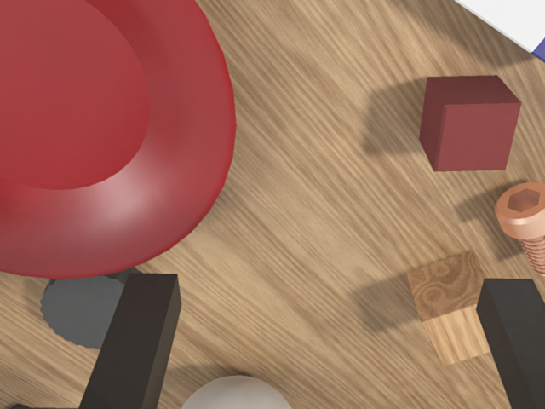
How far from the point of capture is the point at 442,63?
0.207 meters

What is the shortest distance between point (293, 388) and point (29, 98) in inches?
8.10

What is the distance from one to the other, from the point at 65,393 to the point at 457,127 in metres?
0.256

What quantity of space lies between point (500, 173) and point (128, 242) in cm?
16.0

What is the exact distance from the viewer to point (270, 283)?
0.270 meters

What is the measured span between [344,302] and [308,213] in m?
0.059

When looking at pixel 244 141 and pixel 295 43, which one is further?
pixel 244 141

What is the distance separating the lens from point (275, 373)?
0.309m

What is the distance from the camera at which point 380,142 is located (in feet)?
0.743

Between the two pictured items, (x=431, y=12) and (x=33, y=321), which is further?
(x=33, y=321)

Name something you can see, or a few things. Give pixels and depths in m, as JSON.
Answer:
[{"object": "bolt", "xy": [534, 225], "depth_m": 0.220}, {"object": "cube", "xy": [450, 306], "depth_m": 0.239}, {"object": "block", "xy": [468, 123], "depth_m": 0.192}, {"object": "plate", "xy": [75, 131], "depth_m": 0.219}, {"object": "cap", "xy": [83, 306], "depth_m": 0.260}]

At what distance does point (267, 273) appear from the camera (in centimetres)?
26.7

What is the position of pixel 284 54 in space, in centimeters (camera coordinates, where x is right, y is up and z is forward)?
(0.5, 5.5, 20.6)

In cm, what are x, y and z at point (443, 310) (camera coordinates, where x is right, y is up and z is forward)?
(7.4, -4.6, 23.9)

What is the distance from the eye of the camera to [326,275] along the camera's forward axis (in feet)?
0.878

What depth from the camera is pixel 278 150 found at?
9.00 inches

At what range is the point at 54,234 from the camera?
0.776ft

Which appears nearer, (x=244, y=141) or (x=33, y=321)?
(x=244, y=141)
